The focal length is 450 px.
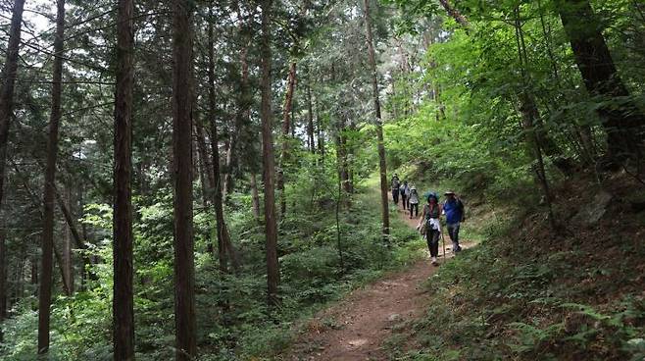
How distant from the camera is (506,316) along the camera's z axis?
5.74 metres

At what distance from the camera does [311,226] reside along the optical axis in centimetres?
1689

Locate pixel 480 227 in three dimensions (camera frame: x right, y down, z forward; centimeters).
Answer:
(564, 166, 1588)

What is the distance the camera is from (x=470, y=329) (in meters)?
5.91

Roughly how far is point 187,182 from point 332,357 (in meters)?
3.85

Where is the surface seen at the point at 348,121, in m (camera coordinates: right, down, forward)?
(1.28, -2.92, 21.94)

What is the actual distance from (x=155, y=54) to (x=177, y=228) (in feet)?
10.8

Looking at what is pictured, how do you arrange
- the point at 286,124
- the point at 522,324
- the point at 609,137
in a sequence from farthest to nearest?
the point at 286,124 > the point at 609,137 > the point at 522,324

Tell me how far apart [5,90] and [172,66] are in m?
5.63

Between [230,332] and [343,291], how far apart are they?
3.11 m

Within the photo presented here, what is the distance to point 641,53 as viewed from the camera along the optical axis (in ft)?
16.4

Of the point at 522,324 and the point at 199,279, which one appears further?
the point at 199,279

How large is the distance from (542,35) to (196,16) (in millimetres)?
6679

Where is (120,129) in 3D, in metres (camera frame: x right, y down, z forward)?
(-3.26, -0.81, 7.18)

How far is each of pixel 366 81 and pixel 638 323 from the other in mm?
18302

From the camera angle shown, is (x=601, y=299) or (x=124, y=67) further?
(x=124, y=67)

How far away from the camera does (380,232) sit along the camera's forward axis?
1645 cm

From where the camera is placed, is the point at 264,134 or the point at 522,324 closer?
the point at 522,324

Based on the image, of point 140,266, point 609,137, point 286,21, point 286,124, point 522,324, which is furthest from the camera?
point 286,124

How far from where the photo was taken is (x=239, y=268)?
1423 centimetres

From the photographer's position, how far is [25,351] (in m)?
15.7

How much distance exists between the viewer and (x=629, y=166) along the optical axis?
660cm

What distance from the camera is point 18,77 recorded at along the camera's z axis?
12.8m
